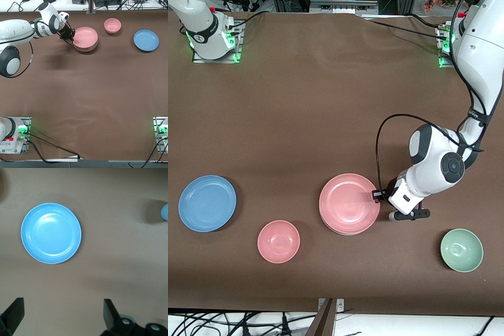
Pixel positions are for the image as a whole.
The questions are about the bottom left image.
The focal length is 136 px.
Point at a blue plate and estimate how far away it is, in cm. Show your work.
Pixel: (51, 233)
Endpoints: (20, 233), (81, 233)
Size in pixels = 81 − 20 = 61 px
True size ≈ 20.2 cm
Depth = focal length × true size / size in pixels = 136 × 20.2 / 61 = 45.0 cm
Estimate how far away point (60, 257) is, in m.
0.470
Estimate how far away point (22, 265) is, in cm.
49.4
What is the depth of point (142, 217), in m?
0.448
